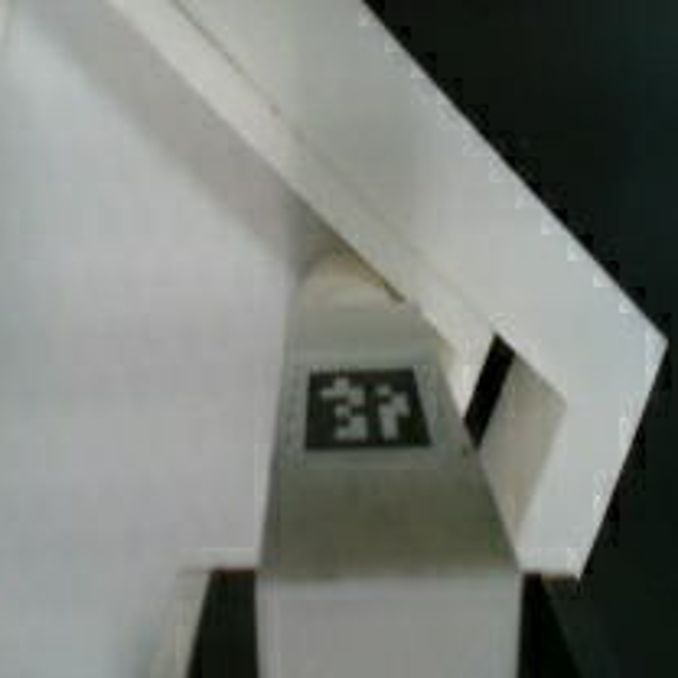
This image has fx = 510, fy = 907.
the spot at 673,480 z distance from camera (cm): 17.0
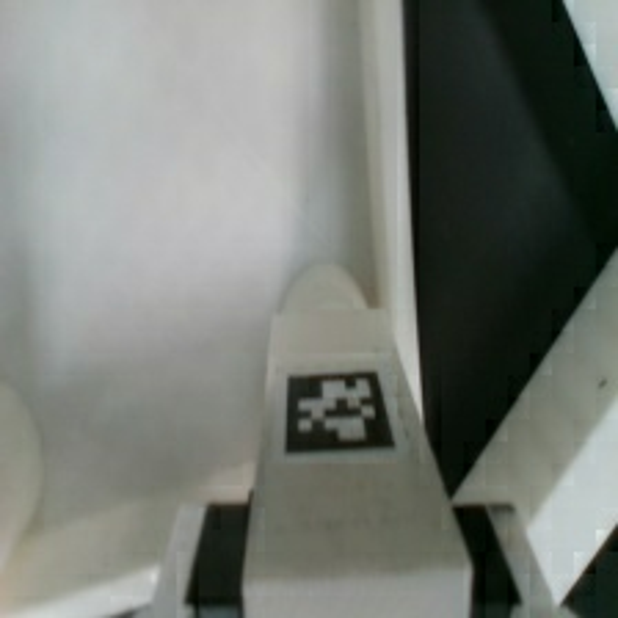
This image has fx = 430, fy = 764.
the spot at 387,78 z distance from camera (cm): 13.6
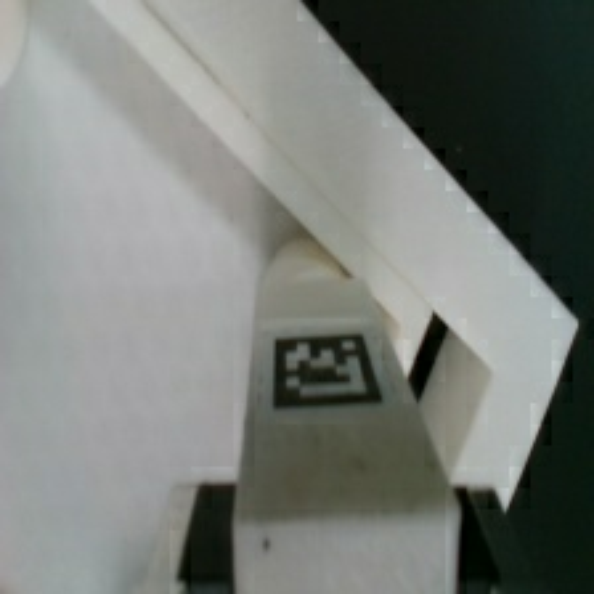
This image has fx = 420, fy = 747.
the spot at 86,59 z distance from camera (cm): 12.9
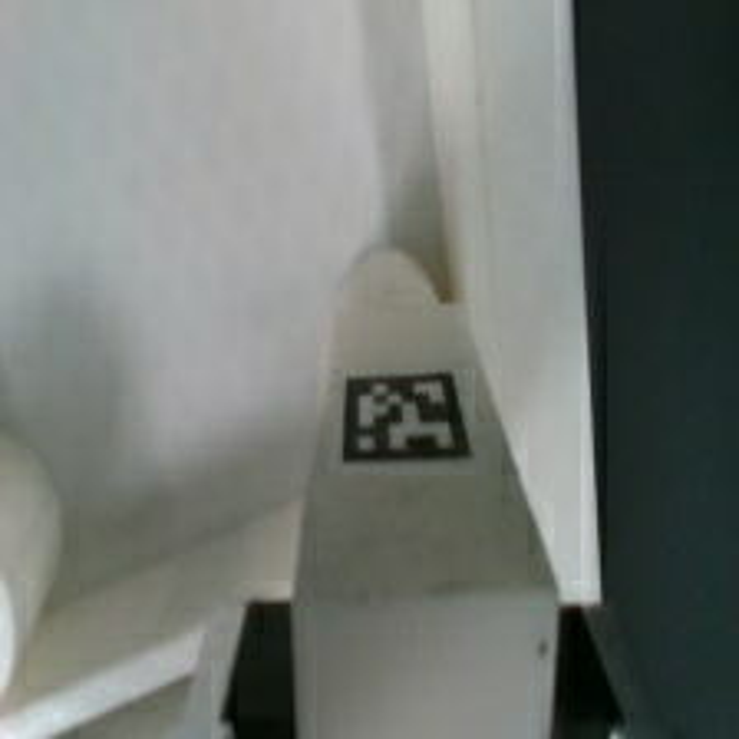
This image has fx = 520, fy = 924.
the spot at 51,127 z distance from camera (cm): 13.2
